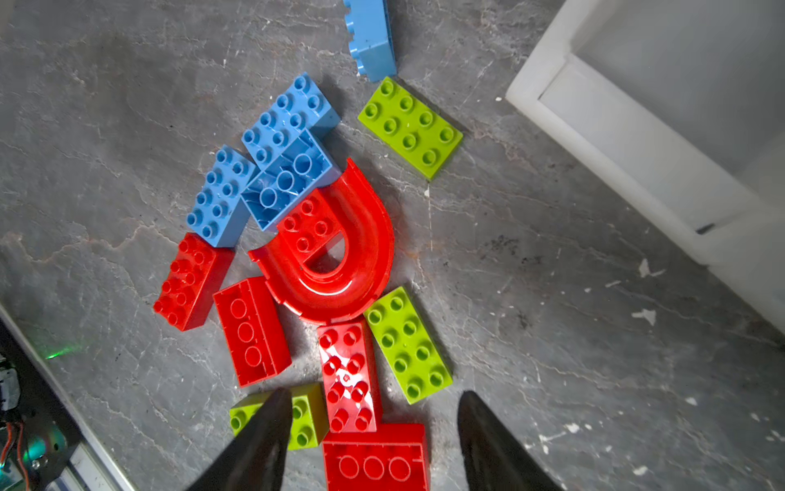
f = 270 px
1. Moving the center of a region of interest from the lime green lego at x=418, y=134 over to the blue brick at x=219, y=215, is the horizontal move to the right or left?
Left.
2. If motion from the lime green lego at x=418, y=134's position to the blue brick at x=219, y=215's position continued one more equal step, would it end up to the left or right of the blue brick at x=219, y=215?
Left.
